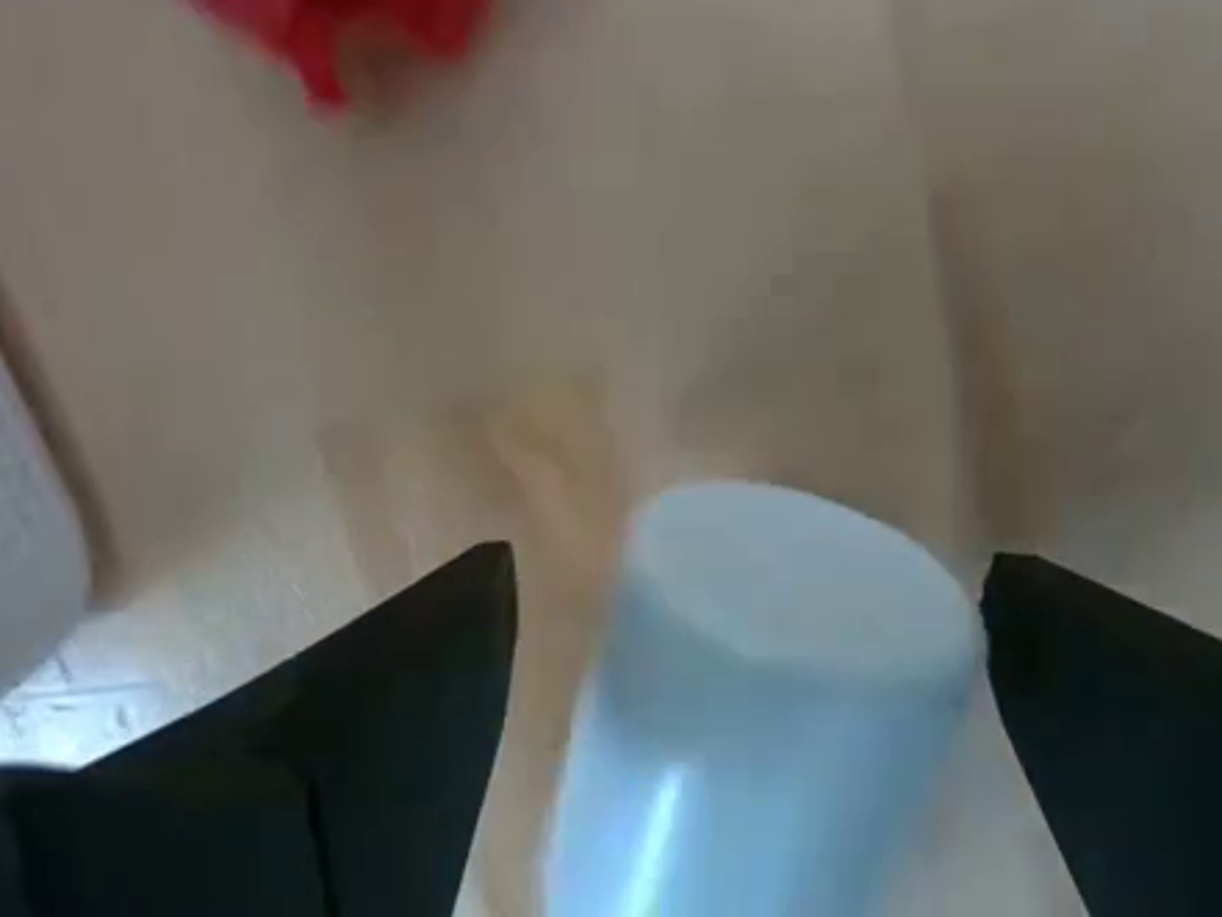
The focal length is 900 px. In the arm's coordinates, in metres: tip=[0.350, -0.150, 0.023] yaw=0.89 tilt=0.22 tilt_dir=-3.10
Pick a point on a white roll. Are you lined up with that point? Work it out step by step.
White roll: pixel (757, 669)
Spot straight below the gripper: (750, 582)
Offset right in the image ~ 0.002 m
Offset up in the image ~ -0.004 m
Image right, in the arm's axes = (cos(yaw), sin(yaw)) = (cos(0.89), sin(0.89)) = (0.629, 0.777)
Image up, in the arm's axes = (-sin(yaw), cos(yaw)) = (-0.777, 0.629)
Move = offset right * image right + offset up * image up = 0.002 * (0.629, 0.777) + (-0.004) * (-0.777, 0.629) = (0.004, -0.001) m
Goal = tip + move = (0.350, -0.150) + (0.004, -0.001) = (0.354, -0.151) m
Distance to move = sqrt(0.004**2 + (-0.001)**2) = 0.004 m
Lined up (within 0.02 m)? 0.004 < 0.02, so yes
